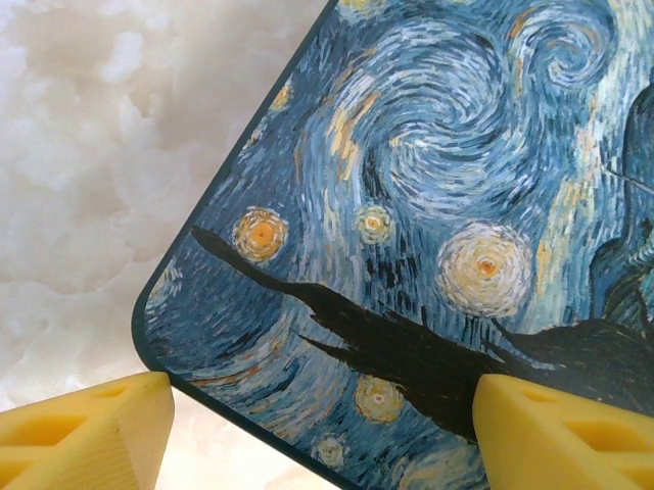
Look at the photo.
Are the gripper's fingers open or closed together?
The gripper's fingers are open, with a gap between them.
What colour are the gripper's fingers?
The gripper's fingers are yellow.
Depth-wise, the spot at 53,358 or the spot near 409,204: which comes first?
The spot near 409,204.
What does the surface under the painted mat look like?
It is a pale, marble-patterned surface in cream and grey tones.
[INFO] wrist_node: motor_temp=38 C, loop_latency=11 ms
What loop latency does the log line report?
The log line reports a loop latency of 11 ms.
